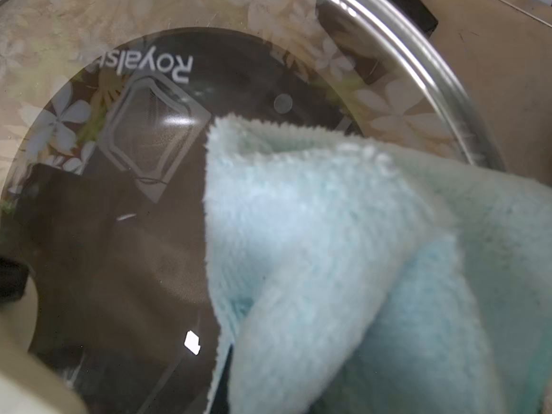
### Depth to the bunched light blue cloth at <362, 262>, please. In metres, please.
0.059 metres

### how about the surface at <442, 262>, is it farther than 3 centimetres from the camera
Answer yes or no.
Yes

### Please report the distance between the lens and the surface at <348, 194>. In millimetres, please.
58 millimetres

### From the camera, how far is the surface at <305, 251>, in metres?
0.062 metres

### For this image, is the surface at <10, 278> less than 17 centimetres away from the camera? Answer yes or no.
Yes

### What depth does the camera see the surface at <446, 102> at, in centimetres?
13.3 centimetres

